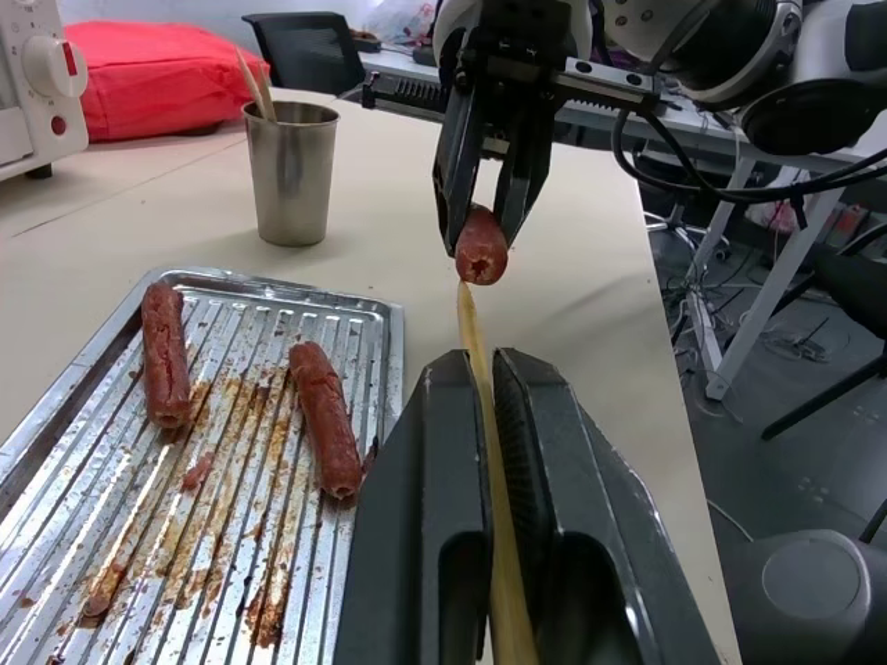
Suppose two grippers wait at opposite side edges of the image. Which one, right or left, has the shorter reach to the tray seen at <223, 571>?
Answer: left
If you stood in front of the camera looking at it, would the tray seen at <223, 571> be on your left?
Answer: no
